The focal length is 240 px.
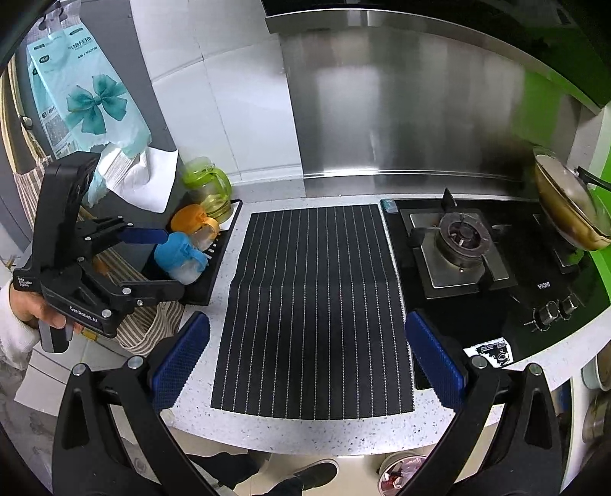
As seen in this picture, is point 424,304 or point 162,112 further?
point 162,112

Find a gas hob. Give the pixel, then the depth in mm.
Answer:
[462,244], 372 mm

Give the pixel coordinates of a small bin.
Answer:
(401, 474)

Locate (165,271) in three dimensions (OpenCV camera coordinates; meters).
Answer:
(-0.270, 0.046, 0.396)

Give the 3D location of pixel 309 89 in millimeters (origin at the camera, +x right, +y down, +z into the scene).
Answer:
(9, -306, 383)

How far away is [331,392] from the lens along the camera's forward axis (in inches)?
11.30

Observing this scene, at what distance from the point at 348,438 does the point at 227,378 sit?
0.205 m

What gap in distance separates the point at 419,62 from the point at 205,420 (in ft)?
2.396

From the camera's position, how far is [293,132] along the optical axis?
459 mm

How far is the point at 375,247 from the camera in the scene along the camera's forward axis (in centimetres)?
44.7

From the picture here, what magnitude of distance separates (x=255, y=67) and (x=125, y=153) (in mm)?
285

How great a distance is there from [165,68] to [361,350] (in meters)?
0.650

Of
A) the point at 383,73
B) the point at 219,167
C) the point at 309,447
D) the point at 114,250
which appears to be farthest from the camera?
the point at 219,167

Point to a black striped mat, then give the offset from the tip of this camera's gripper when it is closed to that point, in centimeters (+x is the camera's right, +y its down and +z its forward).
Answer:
(313,305), offset (1.3, 6.0, 25.5)

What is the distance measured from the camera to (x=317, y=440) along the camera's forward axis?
24.2 cm

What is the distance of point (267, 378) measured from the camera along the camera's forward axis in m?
0.311

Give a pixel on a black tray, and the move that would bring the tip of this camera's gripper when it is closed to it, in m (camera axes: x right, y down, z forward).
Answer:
(217, 260), offset (-0.189, -0.010, 0.349)

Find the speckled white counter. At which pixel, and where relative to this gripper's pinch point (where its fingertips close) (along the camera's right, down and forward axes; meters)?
(305, 431), offset (-0.001, 0.218, 0.123)

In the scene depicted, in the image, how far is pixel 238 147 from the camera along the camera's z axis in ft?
1.601

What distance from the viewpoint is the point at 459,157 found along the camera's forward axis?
0.451 metres

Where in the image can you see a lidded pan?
[569, 206]

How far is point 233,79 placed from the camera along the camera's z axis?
36.2 centimetres

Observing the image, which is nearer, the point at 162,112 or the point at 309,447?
the point at 309,447
